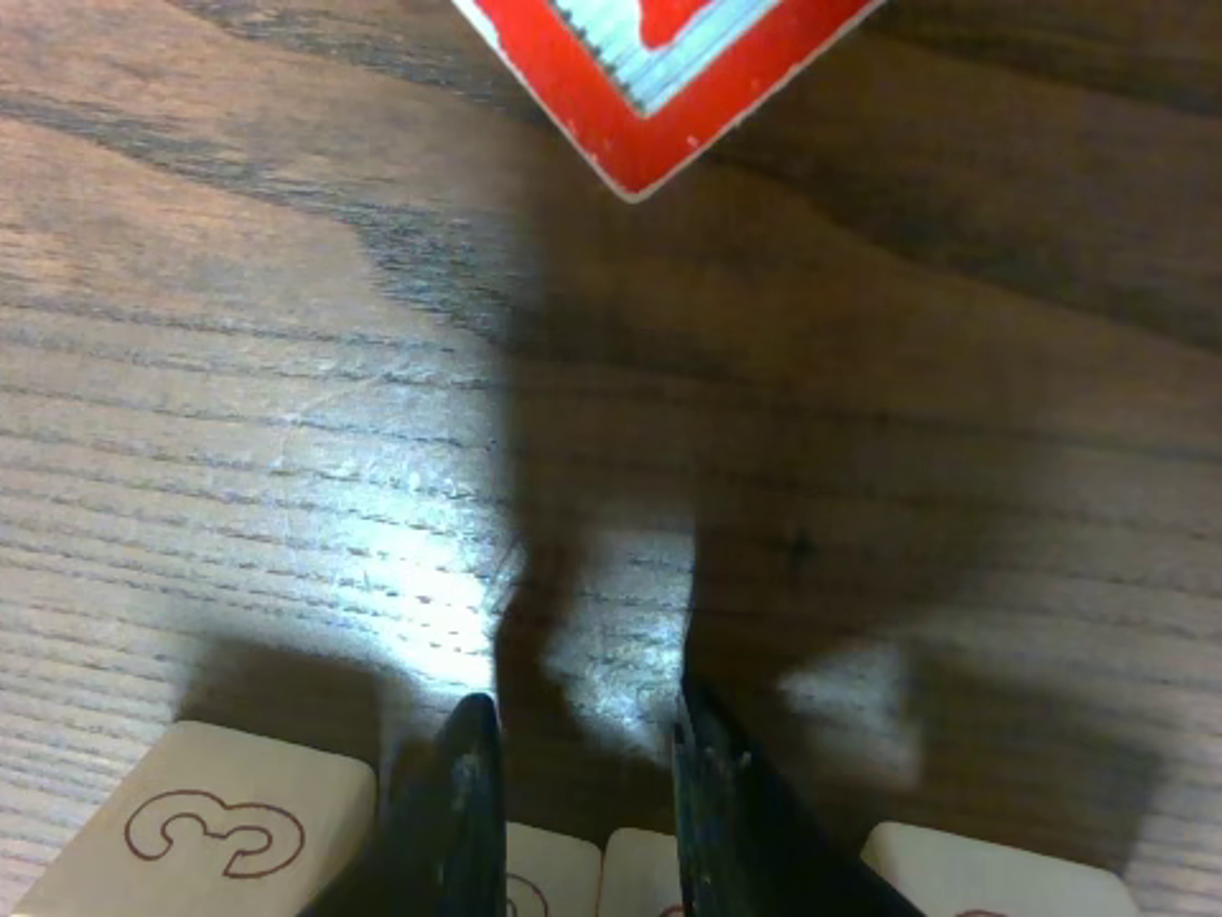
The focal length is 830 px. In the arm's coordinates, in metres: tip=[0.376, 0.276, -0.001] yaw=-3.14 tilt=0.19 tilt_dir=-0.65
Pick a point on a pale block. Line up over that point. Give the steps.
Pale block: at (230, 826)
Going straight down, the gripper lands at: (571, 723)
Offset right in the image: about -0.038 m
Offset up in the image: about -0.008 m
Image right, in the arm's axes = (cos(yaw), sin(yaw)) = (cos(-3.14), sin(-3.14)) = (-1.000, -0.002)
Image up, in the arm's axes = (-sin(yaw), cos(yaw)) = (0.002, -1.000)
Move = offset right * image right + offset up * image up = -0.038 * (-1.000, -0.002) + (-0.008) * (0.002, -1.000) = (0.038, 0.008) m
Goal = tip + move = (0.376, 0.276) + (0.038, 0.008) = (0.414, 0.284) m
Length of the move = sqrt(0.038^2 + 0.008^2) = 0.039 m
Already lined up (within 0.02 m)? 0.039 >= 0.02, so no
